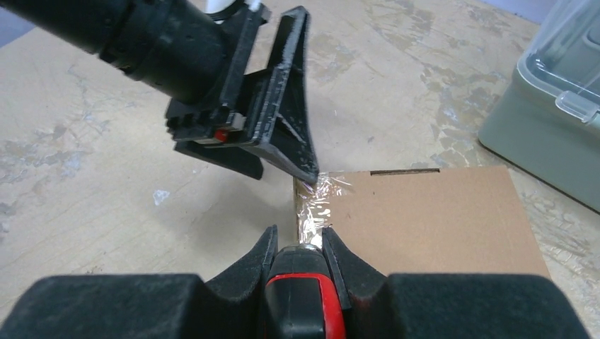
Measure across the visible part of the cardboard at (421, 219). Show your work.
True size ≈ 15.9 cm
Opposite edges: (325, 218), (528, 222)
Size in the image = √((528 - 325)² + (222 - 218)²) = 203 px
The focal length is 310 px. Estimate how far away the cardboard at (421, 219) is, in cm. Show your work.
Depth = focal length · true size / size in the image = 310 · 15.9 / 203 = 24.3 cm
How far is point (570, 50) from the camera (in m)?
0.227
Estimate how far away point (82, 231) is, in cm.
29.3
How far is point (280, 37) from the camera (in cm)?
19.7
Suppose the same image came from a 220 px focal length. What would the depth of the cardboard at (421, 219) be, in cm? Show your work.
Depth = focal length · true size / size in the image = 220 · 15.9 / 203 = 17.2 cm
